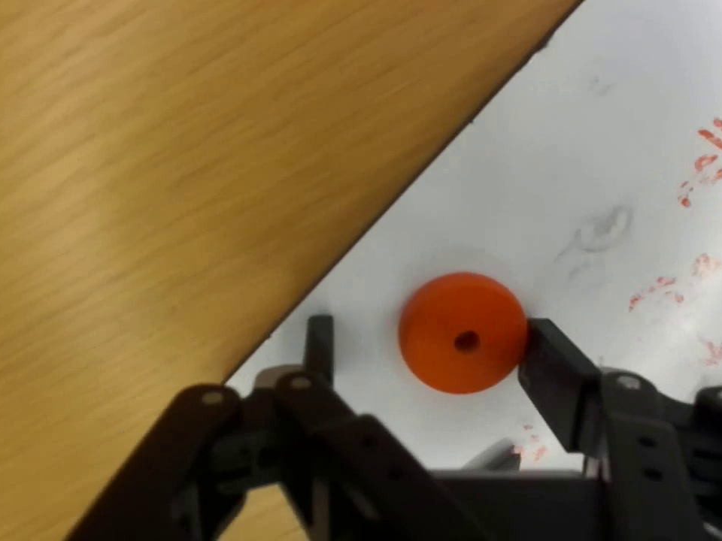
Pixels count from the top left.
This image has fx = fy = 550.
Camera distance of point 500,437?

18.4 centimeters, roughly.

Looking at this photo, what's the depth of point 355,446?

It's 9.3 centimeters away.

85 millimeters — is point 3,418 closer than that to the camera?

no

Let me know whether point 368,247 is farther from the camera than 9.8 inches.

no

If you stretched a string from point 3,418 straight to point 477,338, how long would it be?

Estimated: 15.0 centimeters.

